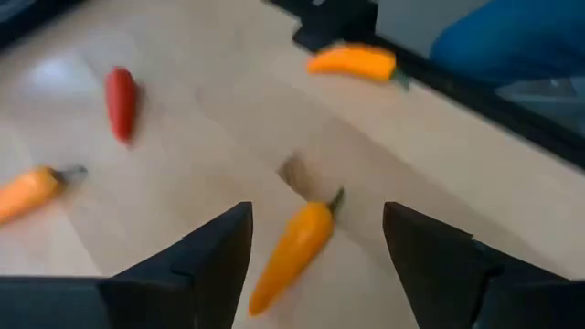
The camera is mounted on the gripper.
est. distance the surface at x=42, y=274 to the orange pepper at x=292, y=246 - 5.1 in
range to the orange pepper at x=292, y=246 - 4.9 in
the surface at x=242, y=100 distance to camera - 7.0 in
